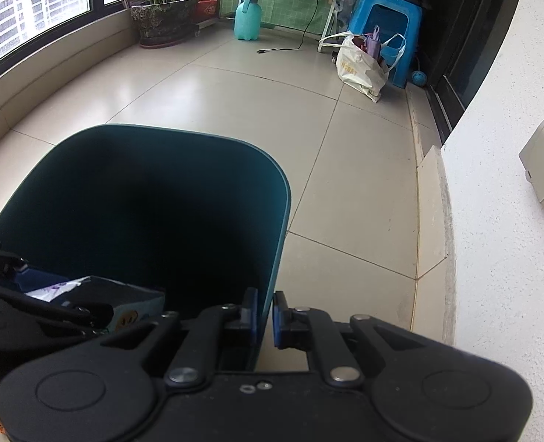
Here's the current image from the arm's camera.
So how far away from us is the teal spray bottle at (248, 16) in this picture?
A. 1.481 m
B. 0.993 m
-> B
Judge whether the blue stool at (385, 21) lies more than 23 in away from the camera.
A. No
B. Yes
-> B
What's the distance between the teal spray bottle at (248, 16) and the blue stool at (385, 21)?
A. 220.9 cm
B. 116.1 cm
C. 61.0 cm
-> C
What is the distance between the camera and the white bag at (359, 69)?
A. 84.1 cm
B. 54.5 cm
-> A
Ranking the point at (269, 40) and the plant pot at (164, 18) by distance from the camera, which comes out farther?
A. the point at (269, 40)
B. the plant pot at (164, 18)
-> A
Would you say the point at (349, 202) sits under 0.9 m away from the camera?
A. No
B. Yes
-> B
